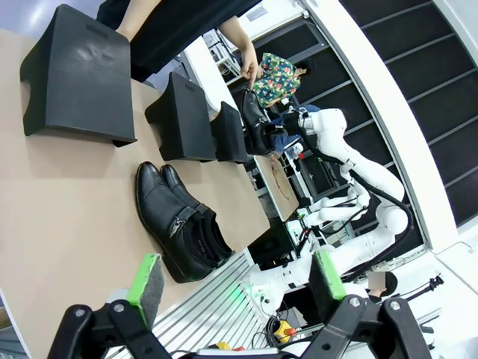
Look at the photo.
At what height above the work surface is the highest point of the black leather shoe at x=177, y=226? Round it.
9 centimeters.
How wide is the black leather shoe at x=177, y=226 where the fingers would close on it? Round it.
10 centimeters.
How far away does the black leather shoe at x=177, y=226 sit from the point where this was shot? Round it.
50 centimeters.
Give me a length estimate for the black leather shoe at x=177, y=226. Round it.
27 centimeters.
